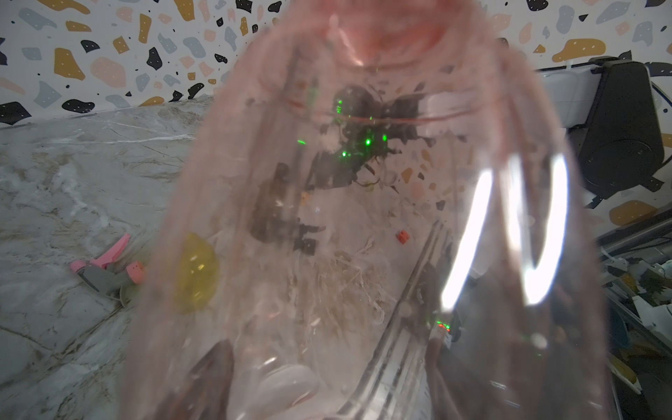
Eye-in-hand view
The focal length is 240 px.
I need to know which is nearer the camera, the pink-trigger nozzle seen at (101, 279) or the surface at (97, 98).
The pink-trigger nozzle seen at (101, 279)

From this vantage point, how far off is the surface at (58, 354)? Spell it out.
Two hundred seventy-four millimetres

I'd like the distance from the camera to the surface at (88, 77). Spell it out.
Four hundred fifty-five millimetres

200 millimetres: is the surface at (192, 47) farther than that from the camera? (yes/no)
Yes

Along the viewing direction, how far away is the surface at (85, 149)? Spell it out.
Four hundred twenty-eight millimetres

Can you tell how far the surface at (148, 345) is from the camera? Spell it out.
Three hundred millimetres

